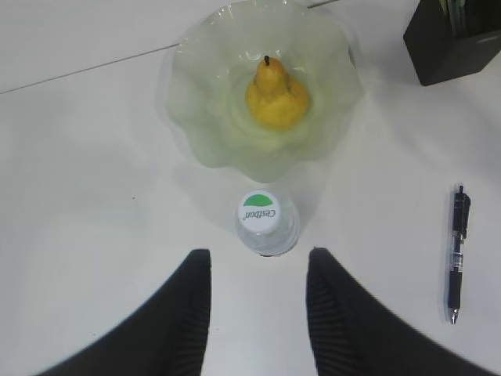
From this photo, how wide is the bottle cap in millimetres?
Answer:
About 31 millimetres
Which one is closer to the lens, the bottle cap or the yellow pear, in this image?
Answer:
The bottle cap
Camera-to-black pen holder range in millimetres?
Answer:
About 405 millimetres
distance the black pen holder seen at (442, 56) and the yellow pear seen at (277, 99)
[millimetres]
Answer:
About 177 millimetres
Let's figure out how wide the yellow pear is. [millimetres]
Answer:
About 71 millimetres
